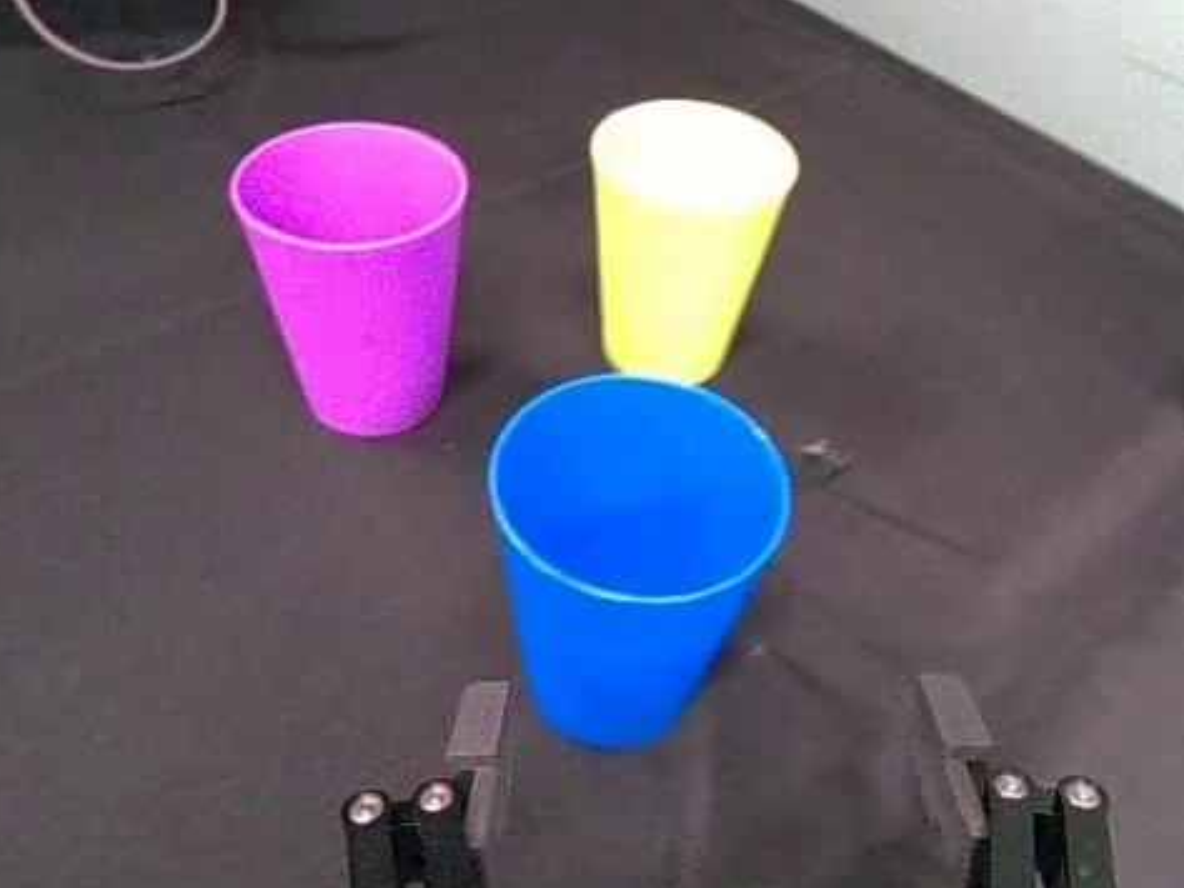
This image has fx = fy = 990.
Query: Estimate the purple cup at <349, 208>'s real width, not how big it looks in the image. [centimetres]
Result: 5.6
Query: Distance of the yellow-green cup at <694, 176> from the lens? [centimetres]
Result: 30.4
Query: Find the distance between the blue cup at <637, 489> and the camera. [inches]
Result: 10.0
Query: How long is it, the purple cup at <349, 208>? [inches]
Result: 3.6
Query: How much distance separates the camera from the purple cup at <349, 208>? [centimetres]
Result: 30.9
